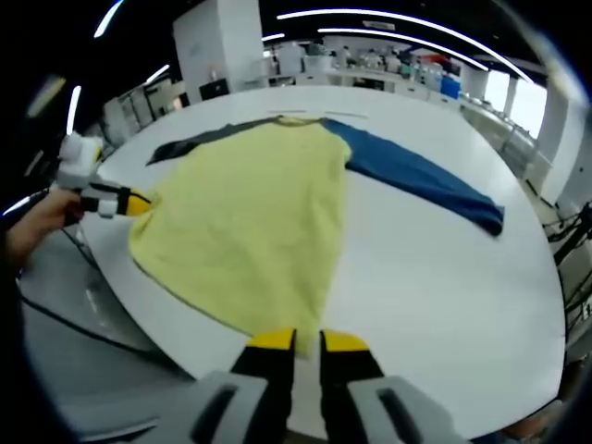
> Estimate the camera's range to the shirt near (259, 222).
0.198 m.
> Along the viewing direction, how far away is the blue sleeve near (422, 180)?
0.231 m.
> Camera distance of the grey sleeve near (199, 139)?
0.400 m.
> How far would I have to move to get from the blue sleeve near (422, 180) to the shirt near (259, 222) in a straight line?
0.226 m.
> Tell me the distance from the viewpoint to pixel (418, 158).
0.272 m.
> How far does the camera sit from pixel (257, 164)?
0.261 m.
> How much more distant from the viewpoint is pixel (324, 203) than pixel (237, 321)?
0.060 m.
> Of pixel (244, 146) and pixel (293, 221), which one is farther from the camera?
Pixel (244, 146).
